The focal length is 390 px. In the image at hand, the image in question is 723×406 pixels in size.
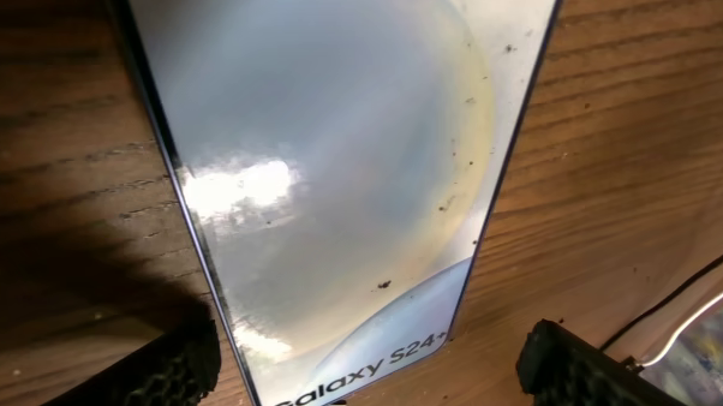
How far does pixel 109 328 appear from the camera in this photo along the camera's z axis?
3.26 inches

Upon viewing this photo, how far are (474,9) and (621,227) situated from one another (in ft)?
0.564

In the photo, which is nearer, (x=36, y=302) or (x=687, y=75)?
(x=36, y=302)

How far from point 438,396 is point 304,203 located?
0.637 feet

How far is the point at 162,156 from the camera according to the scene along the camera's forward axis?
65 mm

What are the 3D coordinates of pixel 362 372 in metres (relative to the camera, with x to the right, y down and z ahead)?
(0.000, 0.062, 0.142)

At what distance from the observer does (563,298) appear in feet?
0.727

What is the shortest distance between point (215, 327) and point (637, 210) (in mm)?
198

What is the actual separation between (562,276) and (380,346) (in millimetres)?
115

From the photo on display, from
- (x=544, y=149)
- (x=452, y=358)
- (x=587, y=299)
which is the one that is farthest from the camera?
(x=587, y=299)

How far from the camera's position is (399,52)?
6.8 cm

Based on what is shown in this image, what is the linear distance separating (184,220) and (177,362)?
0.027 meters

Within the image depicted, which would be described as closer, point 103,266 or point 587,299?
point 103,266

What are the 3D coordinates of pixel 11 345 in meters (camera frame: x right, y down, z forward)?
(-0.068, 0.028, 0.074)

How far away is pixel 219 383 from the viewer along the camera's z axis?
0.115 m

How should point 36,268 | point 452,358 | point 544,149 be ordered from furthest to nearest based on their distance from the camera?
1. point 452,358
2. point 544,149
3. point 36,268

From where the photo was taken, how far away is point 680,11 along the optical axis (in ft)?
0.362

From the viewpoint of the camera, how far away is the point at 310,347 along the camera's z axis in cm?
11.4

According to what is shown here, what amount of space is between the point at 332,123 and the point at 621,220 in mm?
178

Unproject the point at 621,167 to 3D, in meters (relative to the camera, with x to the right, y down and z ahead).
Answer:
(0.102, -0.014, 0.153)

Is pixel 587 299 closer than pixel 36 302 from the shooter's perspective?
No

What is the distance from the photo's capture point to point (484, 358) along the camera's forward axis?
221 mm

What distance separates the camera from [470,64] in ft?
0.258
